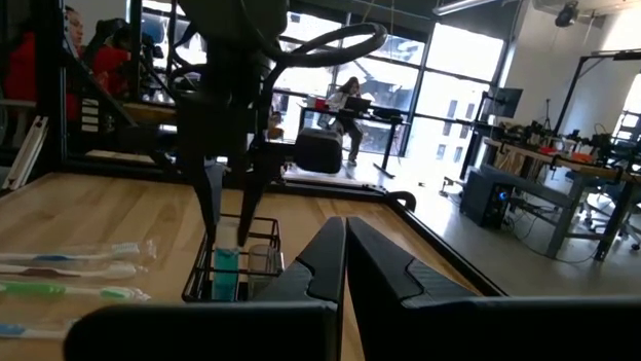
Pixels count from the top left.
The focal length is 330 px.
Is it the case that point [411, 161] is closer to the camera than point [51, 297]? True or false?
False
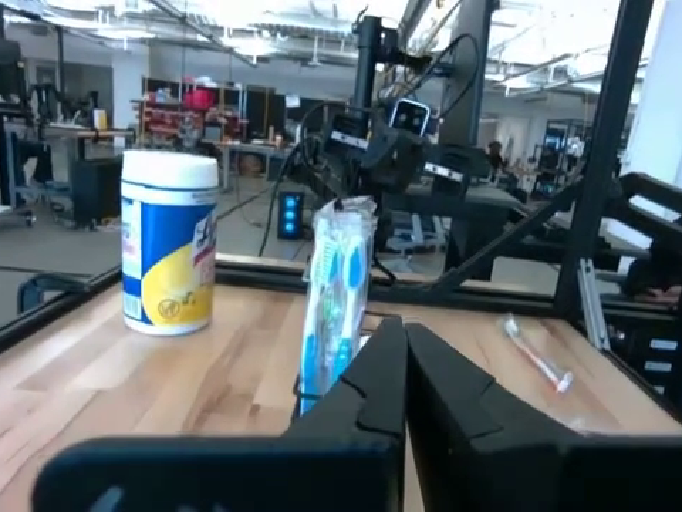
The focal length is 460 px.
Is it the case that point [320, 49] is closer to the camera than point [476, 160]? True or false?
False
